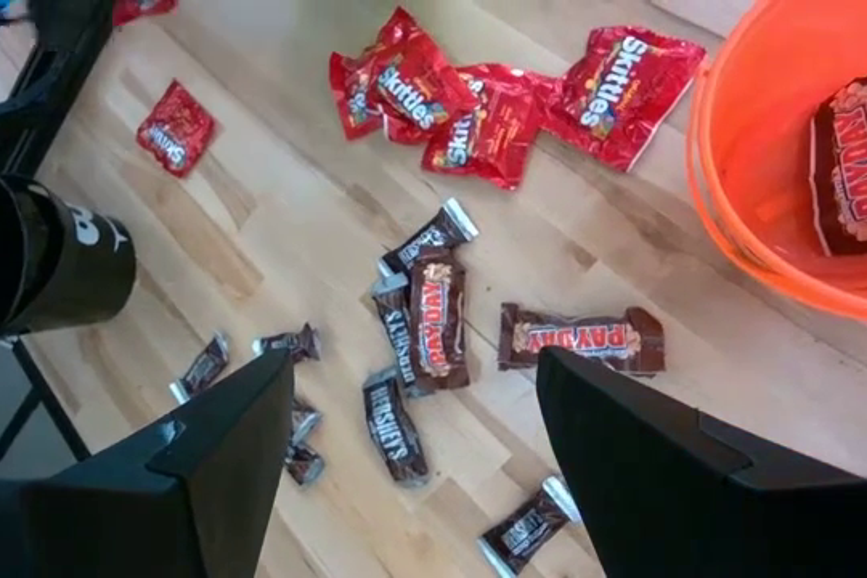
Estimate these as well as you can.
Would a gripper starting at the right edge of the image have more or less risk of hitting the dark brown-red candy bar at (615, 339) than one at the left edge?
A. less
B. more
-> B
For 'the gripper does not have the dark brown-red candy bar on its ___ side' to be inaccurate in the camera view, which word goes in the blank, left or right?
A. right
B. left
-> A
